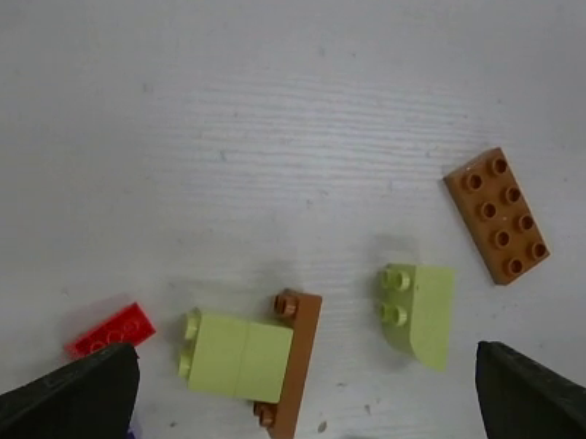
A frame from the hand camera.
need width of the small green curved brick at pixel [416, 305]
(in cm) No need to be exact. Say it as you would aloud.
Three centimetres.
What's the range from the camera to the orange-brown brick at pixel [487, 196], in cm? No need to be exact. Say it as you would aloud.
Twenty-eight centimetres.
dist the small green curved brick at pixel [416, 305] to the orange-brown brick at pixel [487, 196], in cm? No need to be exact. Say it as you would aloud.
Seven centimetres.
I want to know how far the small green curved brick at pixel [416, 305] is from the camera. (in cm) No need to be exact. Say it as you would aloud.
Twenty-five centimetres.
